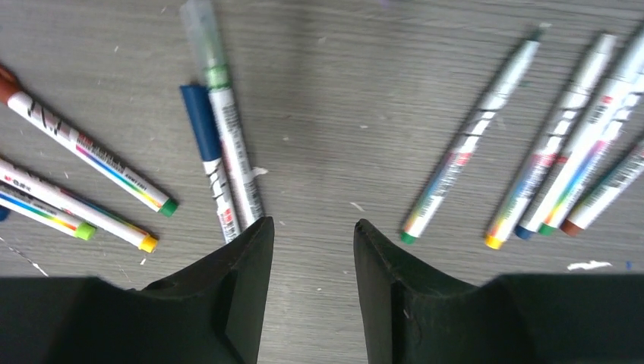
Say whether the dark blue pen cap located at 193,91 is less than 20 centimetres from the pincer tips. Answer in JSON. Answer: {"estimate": true}
